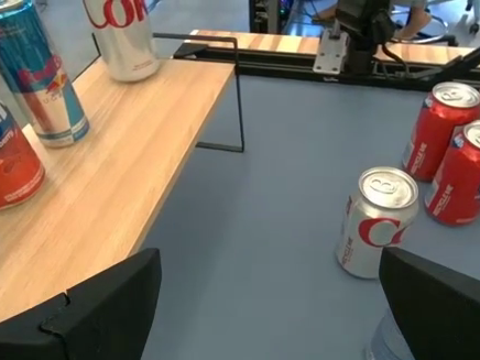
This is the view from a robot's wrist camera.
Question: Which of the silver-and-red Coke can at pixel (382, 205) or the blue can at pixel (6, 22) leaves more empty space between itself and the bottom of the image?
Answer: The blue can

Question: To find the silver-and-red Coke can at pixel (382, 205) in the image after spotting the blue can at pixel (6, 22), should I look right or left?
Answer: Right

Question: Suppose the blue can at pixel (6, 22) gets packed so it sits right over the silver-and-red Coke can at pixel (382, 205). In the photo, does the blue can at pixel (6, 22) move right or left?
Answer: Right

